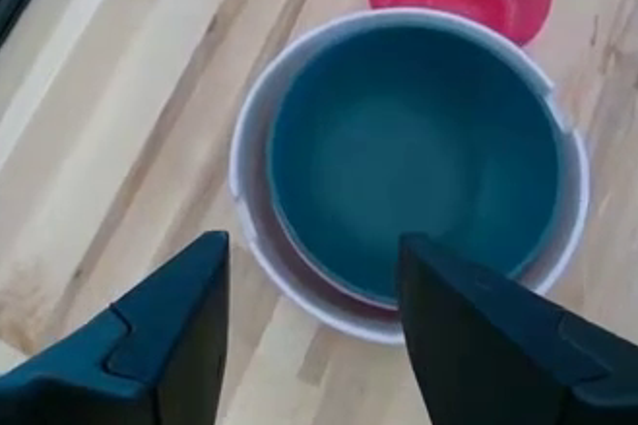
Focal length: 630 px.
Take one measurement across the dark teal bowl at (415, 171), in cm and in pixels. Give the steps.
Actual size ≈ 15.2 cm
Opposite edges: (272, 194), (557, 126)
Apparent size = √((557 − 272)² + (194 − 126)²) = 293 px
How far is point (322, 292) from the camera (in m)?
0.318
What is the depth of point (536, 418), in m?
0.062
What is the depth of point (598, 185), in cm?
40.4
